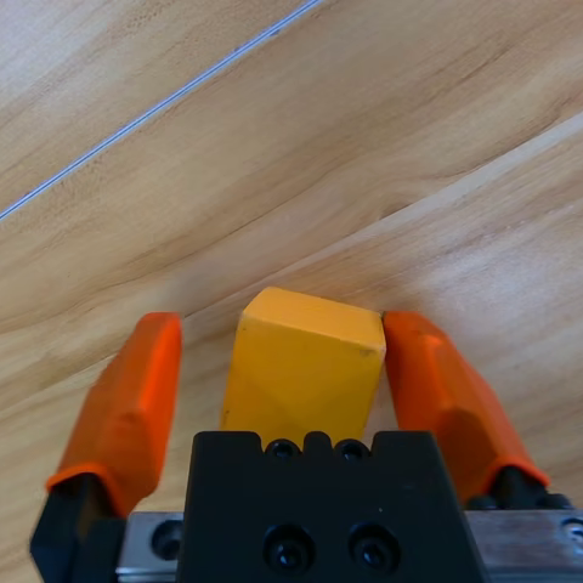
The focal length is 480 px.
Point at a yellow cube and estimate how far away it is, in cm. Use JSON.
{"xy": [306, 364], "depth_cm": 12.4}
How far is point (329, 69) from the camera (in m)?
0.14
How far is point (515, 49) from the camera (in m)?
0.13
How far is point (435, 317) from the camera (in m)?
0.15
